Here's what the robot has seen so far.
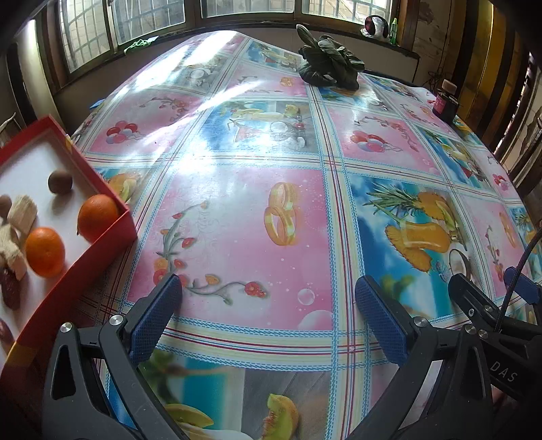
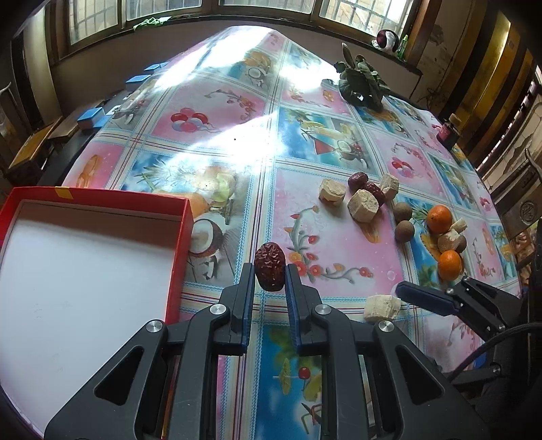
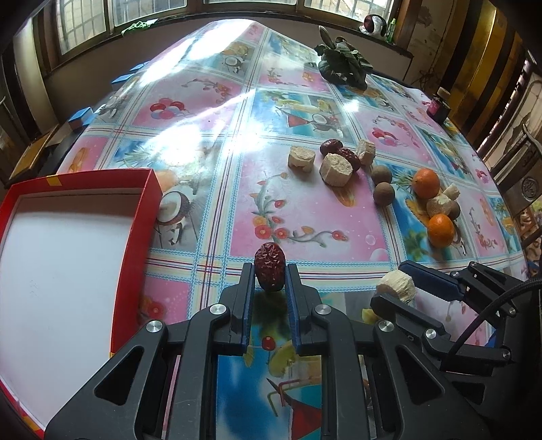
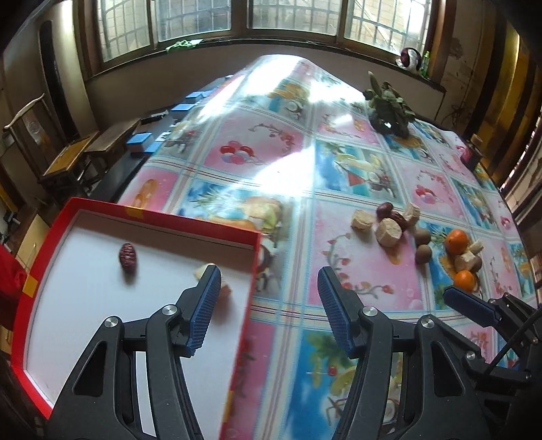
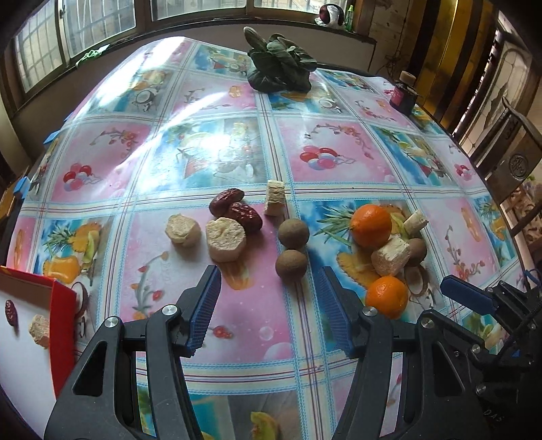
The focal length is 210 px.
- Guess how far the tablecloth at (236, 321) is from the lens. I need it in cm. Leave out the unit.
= 12.5
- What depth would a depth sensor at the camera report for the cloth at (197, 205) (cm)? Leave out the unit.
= 17.2
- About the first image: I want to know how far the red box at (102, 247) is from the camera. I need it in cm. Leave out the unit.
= 10.1
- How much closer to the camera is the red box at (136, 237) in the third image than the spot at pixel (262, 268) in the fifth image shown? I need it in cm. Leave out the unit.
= 3.7
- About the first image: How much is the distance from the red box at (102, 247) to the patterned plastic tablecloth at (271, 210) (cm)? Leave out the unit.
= 11.8
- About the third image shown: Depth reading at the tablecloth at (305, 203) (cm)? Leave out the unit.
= 17.1
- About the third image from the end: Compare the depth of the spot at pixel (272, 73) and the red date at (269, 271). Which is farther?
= spot at pixel (272, 73)
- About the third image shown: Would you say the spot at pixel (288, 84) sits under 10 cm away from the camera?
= no
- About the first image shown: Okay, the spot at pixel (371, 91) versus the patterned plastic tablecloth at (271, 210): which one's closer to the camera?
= patterned plastic tablecloth at (271, 210)
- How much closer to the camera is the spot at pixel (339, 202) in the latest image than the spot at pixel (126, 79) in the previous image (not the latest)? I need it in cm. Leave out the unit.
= 80.8
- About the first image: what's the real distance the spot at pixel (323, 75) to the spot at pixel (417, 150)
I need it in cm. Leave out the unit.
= 22.0
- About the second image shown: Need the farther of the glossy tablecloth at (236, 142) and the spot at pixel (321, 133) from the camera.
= spot at pixel (321, 133)
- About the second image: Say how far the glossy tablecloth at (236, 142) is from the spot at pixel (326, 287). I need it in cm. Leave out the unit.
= 17.6
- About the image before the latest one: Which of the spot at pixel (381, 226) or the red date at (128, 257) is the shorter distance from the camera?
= red date at (128, 257)
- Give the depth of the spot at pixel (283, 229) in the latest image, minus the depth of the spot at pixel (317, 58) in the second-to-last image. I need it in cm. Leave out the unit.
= -74.9
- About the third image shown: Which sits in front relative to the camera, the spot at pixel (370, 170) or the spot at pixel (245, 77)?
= spot at pixel (370, 170)
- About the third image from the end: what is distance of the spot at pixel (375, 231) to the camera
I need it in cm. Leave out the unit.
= 16.3
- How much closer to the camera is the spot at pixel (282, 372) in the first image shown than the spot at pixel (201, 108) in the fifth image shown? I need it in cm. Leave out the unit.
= 17.9
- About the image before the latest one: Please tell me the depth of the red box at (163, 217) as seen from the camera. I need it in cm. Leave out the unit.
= 18.0
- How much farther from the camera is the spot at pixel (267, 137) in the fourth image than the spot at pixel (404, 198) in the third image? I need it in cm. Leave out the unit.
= 10.9
